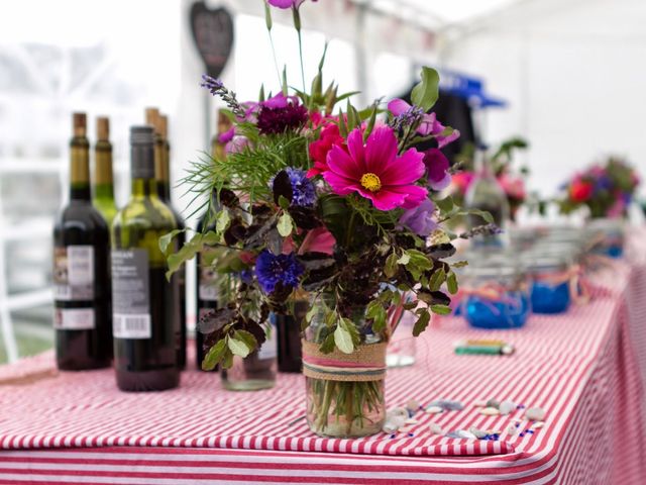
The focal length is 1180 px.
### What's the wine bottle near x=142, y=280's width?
0.07 meters

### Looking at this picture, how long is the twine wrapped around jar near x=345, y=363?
0.08 meters

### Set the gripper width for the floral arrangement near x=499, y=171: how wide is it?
0.16 meters

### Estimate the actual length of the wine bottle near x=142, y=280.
0.30 meters

